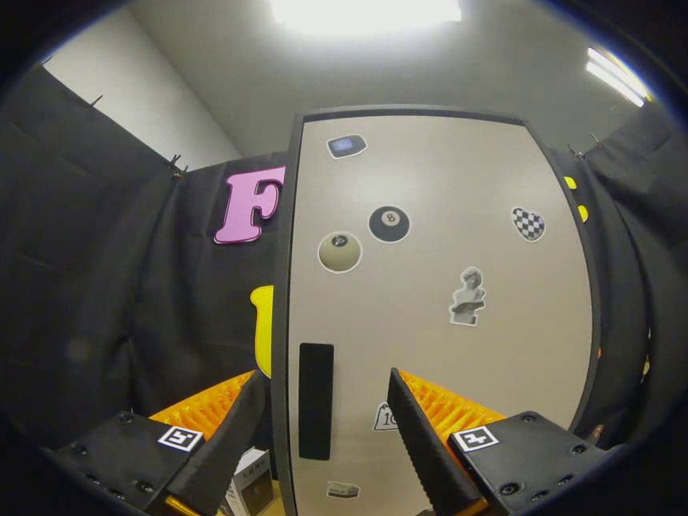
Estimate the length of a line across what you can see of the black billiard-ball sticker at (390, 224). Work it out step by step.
True size ~ 3.7 cm
Edge pixels: (369, 224), (409, 224)
Size in the image = 409 - 369 = 40 px
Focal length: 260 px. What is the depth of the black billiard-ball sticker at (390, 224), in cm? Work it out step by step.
Distance = focal length * true size / size in the image = 260 * 3.7 / 40 = 24.1 cm
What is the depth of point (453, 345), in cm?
19.3
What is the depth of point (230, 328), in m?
0.659
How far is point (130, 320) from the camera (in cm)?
70.8
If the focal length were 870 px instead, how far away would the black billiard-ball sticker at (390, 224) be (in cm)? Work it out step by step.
Distance = focal length * true size / size in the image = 870 * 3.7 / 40 = 80.5 cm
